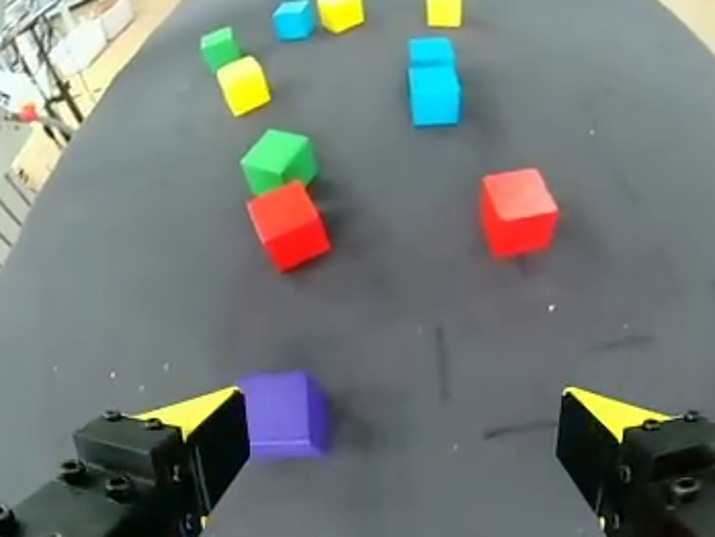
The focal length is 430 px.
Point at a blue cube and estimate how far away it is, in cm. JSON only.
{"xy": [435, 85], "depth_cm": 26.7}
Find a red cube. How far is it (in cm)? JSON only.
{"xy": [517, 208], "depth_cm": 20.2}
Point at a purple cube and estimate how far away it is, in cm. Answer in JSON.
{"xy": [285, 400], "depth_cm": 14.9}
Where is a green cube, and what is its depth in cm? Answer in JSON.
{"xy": [279, 156], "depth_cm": 23.1}
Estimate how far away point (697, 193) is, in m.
0.245
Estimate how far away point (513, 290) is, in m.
0.210
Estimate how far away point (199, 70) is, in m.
0.358
